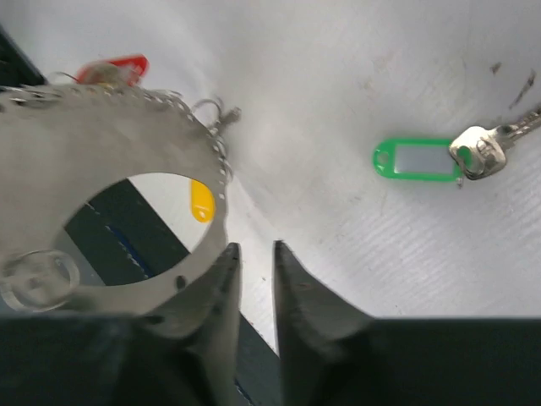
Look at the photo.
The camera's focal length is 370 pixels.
Tell me the sideways distance I'd have to cover to line up with the yellow tag. [cm] Tell me briefly.
Approximately 3.9 centimeters to the left.

Which direction and how far sideways to align the fingertips with the silver key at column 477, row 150, in cm? Tell me briefly.
Approximately 10.2 centimeters to the right.

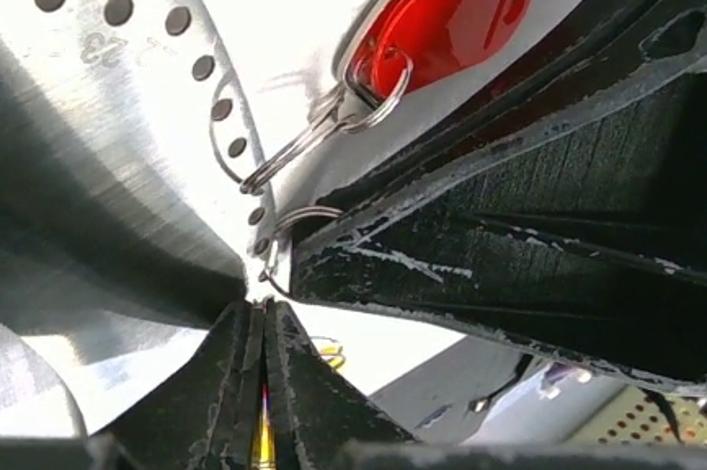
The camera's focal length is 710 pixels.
Tell me the sideways distance I'd have to cover to line up with the red-tagged key at column 449, row 20. [cm] Tell me briefly.
Approximately 3.7 centimeters to the right.

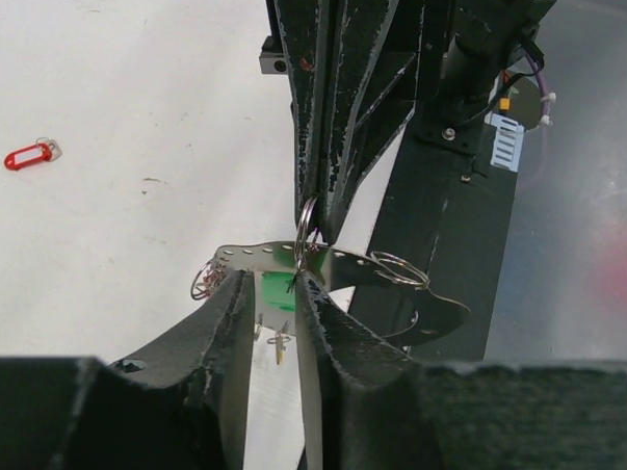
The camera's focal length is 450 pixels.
Tell me the sideways distance I'd have to cover to line up with the red tag at column 34, row 153. [cm] Tell me briefly.
Approximately 25.9 centimeters to the left.

